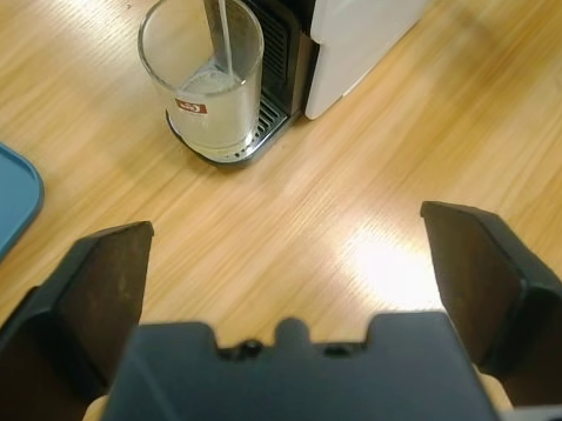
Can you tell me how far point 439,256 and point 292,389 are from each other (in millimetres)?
82

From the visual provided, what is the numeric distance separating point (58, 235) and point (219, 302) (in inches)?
5.41

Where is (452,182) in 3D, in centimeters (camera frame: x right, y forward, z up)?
(15.5, 32.1, 2.5)

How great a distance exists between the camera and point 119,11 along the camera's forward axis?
341 mm

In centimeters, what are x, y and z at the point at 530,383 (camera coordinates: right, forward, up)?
(5.6, 7.4, -3.9)

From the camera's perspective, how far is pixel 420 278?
0.956 ft

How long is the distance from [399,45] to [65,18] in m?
0.312

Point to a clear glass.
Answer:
(206,78)

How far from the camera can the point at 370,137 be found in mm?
327

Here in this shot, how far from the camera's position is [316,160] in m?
0.315

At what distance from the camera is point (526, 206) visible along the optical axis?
1.049ft

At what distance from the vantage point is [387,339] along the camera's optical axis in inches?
2.09

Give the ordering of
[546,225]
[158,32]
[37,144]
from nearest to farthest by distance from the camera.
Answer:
1. [158,32]
2. [37,144]
3. [546,225]

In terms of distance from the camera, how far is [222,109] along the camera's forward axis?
21.9cm

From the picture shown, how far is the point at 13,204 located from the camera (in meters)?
0.277

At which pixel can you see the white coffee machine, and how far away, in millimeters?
(368, 4), 230 millimeters

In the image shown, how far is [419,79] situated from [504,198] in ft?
0.452

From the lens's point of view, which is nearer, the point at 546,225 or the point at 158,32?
the point at 158,32

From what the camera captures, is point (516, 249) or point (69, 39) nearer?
point (516, 249)
